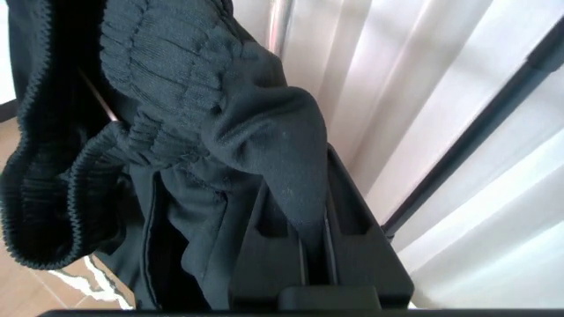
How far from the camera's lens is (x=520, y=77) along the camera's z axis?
230mm

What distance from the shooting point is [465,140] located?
29.2 centimetres

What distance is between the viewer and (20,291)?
1059mm

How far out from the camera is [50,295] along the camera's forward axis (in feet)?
3.49

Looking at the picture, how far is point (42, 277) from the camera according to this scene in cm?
108.5

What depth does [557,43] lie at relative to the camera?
0.20 m

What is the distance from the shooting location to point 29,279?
1.09m

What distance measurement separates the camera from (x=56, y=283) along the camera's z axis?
1.09 m
